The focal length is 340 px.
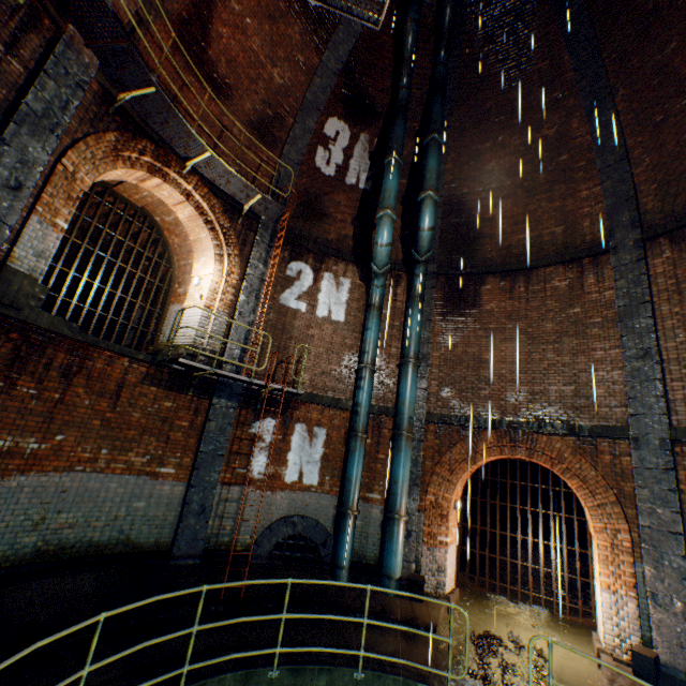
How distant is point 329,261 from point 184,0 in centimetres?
719

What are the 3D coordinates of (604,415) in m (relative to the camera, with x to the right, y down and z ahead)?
(6.35, 1.76, 8.34)

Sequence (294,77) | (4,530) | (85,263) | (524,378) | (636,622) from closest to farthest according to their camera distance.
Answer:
(4,530) < (636,622) < (524,378) < (294,77) < (85,263)

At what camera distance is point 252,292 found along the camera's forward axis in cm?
990

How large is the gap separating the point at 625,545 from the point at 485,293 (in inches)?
283

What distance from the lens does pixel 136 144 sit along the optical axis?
7.66 meters

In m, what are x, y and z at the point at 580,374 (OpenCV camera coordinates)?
(6.20, 0.83, 8.96)

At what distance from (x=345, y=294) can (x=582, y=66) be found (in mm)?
9290

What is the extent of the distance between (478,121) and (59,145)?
38.7 feet

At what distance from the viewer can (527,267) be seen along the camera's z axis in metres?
10.7

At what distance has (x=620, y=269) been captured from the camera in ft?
29.2

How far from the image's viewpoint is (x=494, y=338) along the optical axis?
1052 cm

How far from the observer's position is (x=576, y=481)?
8297 millimetres

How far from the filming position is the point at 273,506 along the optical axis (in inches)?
362

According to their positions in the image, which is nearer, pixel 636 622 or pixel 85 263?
pixel 636 622

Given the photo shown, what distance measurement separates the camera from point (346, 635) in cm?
676

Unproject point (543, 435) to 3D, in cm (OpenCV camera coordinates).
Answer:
(520, 240, 888)

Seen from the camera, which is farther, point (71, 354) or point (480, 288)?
point (480, 288)

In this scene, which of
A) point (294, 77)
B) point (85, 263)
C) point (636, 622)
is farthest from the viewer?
point (85, 263)

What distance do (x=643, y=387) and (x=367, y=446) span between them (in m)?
6.87

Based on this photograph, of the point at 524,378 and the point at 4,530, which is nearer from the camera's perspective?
the point at 4,530

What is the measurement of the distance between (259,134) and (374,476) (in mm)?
10895

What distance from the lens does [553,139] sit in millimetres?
10703
